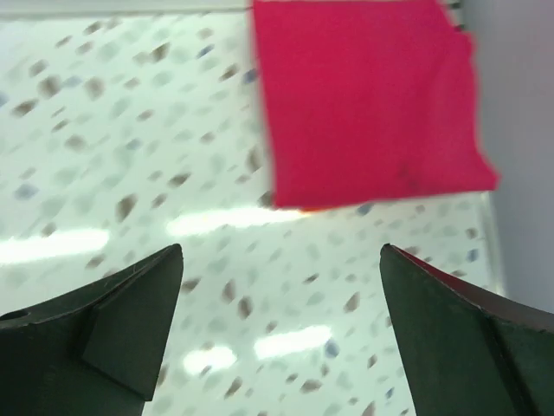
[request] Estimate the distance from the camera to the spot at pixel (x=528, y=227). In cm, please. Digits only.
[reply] 39.9
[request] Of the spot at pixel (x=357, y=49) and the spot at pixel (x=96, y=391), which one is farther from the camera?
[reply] spot at pixel (x=357, y=49)
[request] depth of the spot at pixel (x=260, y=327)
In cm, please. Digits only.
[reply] 35.3
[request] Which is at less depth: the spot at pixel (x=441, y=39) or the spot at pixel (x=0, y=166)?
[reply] spot at pixel (x=0, y=166)
